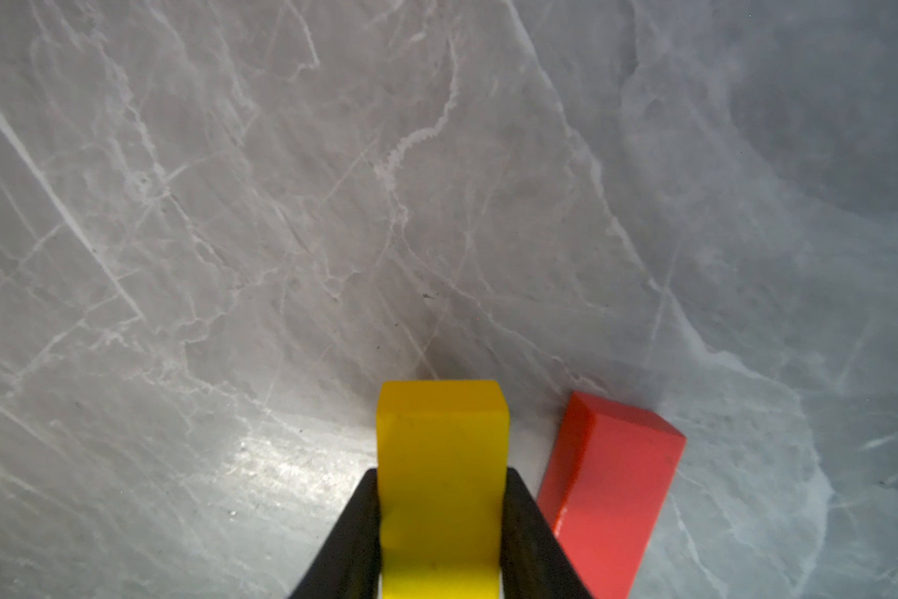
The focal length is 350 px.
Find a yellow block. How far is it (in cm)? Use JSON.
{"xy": [440, 420], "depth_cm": 7.9}
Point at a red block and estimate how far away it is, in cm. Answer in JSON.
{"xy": [616, 453], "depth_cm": 10.0}
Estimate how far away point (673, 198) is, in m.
0.11
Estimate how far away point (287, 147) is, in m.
0.10
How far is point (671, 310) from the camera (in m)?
0.11
